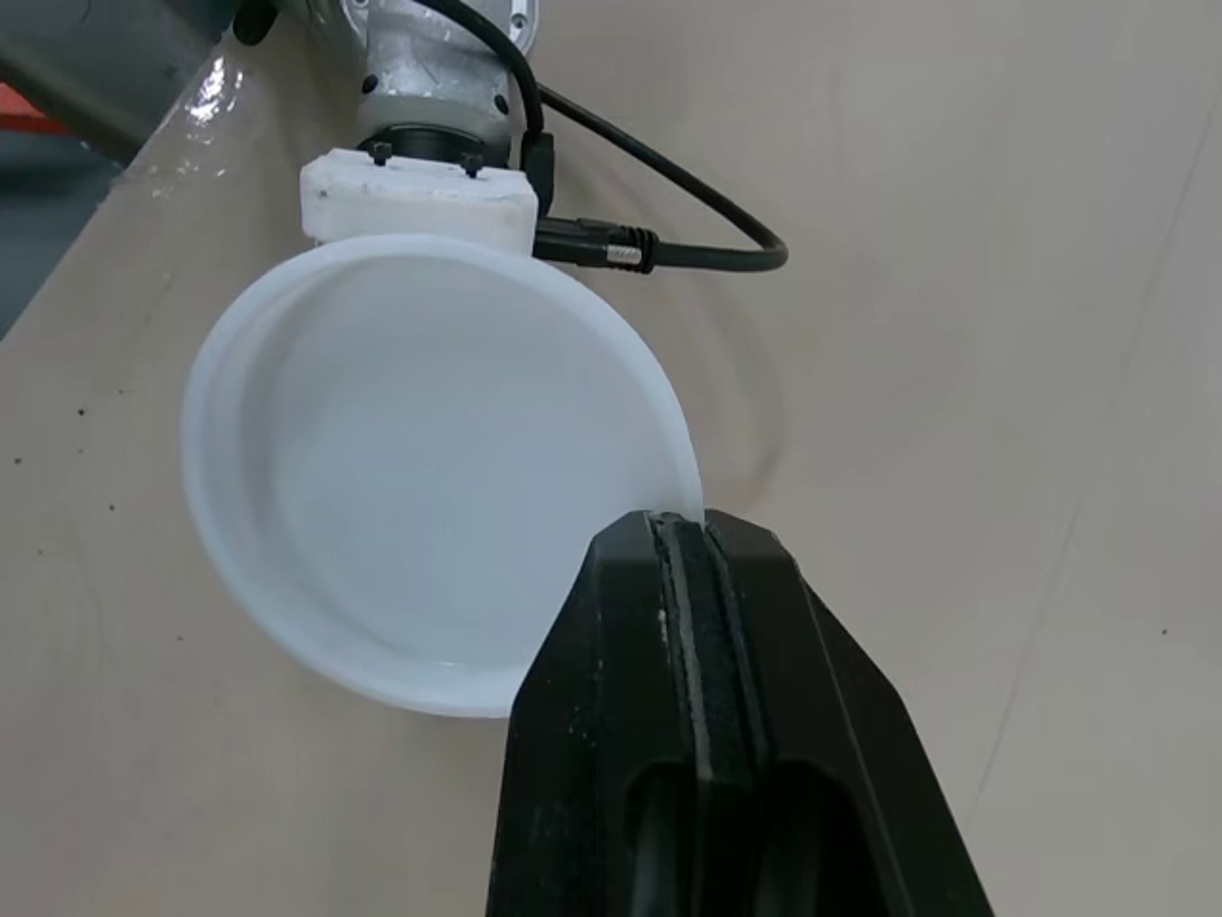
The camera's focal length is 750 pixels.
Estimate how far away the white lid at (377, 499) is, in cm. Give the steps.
Physical size ≈ 6.5 cm
Endpoints: (257, 620), (588, 289)
Size in pixels = √((588 - 257)² + (620 - 289)²) = 468 px
Distance from the camera = focal length × physical size / size in pixels = 750 × 6.5 / 468 = 10.4 cm
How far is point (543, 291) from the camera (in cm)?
9.4
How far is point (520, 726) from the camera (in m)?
0.062
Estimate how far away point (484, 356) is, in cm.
10.2
